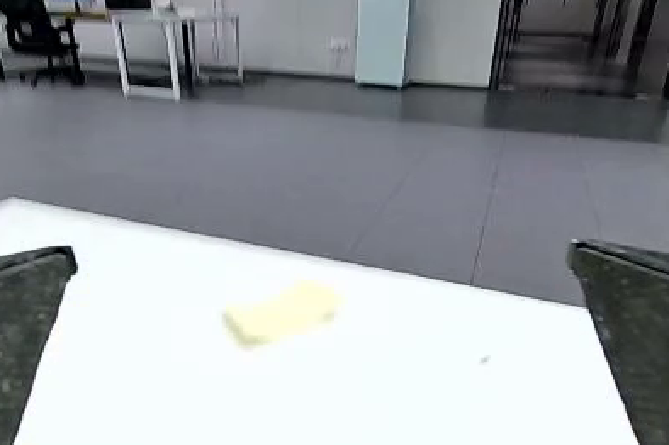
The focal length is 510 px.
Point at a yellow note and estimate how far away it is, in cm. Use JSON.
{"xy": [281, 311], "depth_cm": 45.7}
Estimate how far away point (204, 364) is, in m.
0.39
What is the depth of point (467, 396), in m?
0.36
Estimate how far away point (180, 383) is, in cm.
36.9
